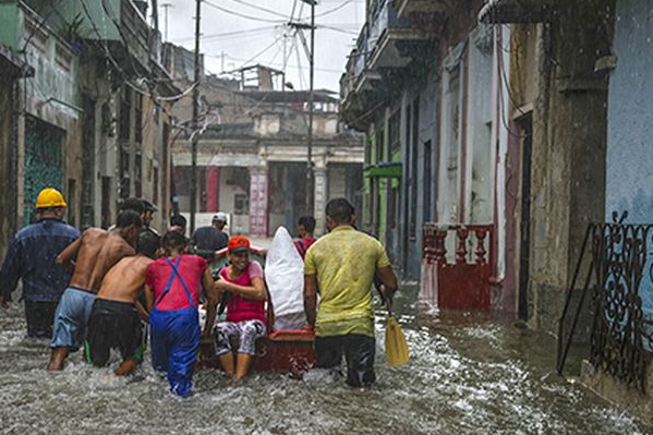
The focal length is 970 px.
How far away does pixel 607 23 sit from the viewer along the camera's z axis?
10452 millimetres

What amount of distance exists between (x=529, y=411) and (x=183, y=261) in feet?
8.76

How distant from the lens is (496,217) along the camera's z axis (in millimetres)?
14458

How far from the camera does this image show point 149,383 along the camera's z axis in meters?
7.23

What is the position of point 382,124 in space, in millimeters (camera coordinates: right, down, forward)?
(1676, -2814, 29976)

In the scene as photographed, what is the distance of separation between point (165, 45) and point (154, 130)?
418 cm

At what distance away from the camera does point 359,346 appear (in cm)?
727

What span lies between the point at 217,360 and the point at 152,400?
1.17 meters

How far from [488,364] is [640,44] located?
306 cm

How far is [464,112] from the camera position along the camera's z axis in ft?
54.0

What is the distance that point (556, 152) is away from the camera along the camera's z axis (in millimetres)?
11177

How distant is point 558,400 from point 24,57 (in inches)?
522

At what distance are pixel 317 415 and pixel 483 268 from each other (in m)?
8.01

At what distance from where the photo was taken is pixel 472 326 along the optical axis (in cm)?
1195

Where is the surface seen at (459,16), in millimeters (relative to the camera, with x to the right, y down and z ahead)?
(2315, -3508, 17428)

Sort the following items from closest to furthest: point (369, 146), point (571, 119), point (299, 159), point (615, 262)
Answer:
point (615, 262) → point (571, 119) → point (369, 146) → point (299, 159)

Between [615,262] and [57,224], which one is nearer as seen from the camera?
[615,262]

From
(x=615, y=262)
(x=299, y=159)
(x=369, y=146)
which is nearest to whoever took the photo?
(x=615, y=262)

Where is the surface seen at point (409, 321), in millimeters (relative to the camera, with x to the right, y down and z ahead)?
(1061, 1334, 12585)

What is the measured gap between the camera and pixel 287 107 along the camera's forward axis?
55015 millimetres

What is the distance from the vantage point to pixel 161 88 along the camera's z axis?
110 feet
